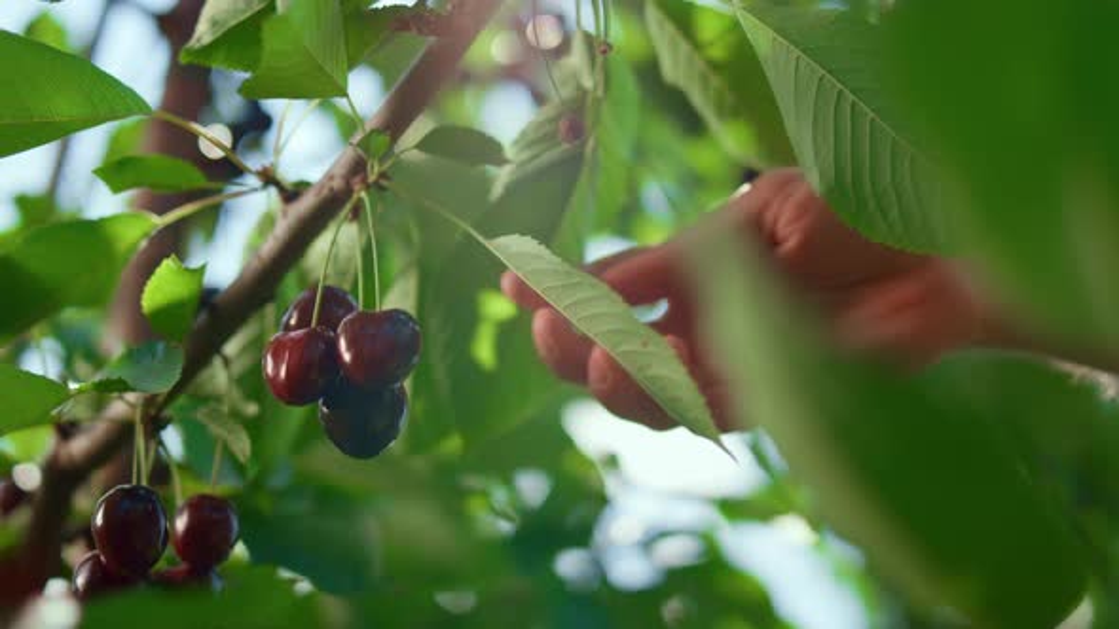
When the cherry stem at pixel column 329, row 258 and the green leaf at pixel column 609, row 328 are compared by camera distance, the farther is the cherry stem.
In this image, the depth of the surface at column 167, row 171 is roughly 535 mm.
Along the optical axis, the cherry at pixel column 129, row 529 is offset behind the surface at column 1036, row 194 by 263 mm.
